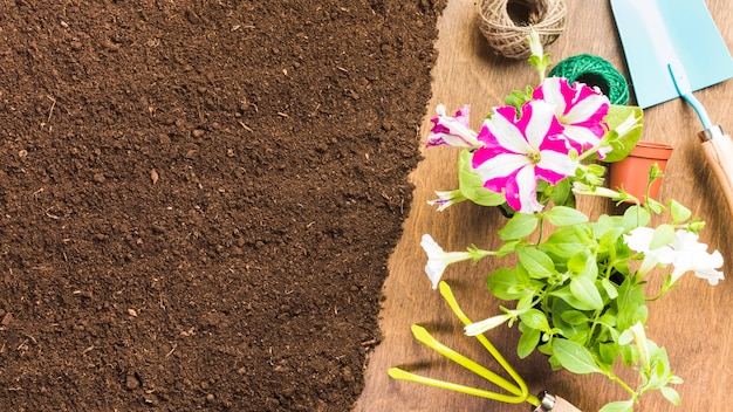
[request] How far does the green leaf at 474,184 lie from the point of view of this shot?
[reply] By my estimate, the green leaf at 474,184 is 713 millimetres from the camera.
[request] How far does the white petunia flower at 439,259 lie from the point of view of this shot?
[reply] By my estimate, the white petunia flower at 439,259 is 690 millimetres from the camera.
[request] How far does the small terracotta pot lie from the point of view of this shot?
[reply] By my estimate, the small terracotta pot is 752 millimetres from the camera.
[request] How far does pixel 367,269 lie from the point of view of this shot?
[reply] By my estimate, pixel 367,269 is 794 millimetres from the camera.
